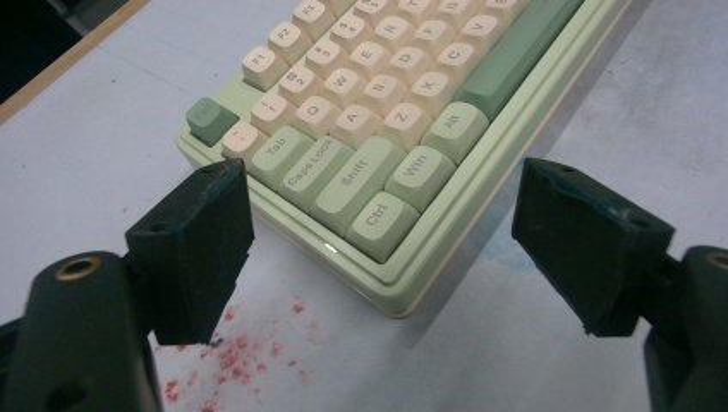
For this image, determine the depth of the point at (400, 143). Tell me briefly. Around 15 centimeters.
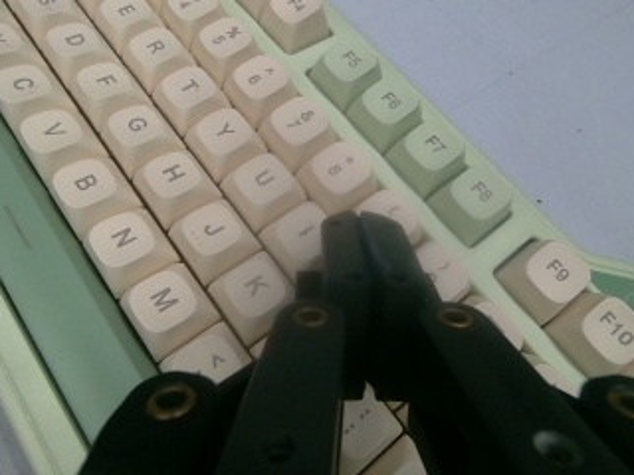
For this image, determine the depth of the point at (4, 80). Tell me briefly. Around 12 centimeters.
